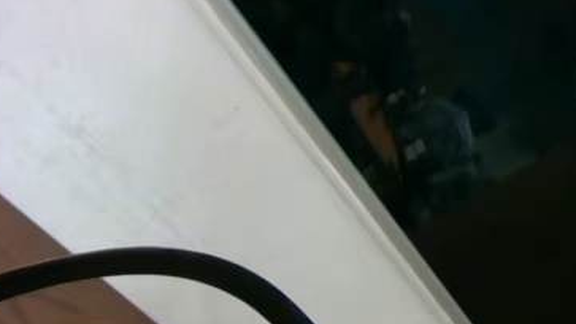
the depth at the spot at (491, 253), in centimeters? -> Estimated at 85.0 centimeters.
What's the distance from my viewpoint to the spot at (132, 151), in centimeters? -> The depth is 65.8 centimeters.
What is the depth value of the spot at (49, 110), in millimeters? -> The spot at (49, 110) sits about 641 millimeters away.
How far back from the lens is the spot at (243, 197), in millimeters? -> Around 681 millimeters.
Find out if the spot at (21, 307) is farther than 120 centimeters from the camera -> No
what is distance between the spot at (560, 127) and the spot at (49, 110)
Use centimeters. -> ~69.8 centimeters
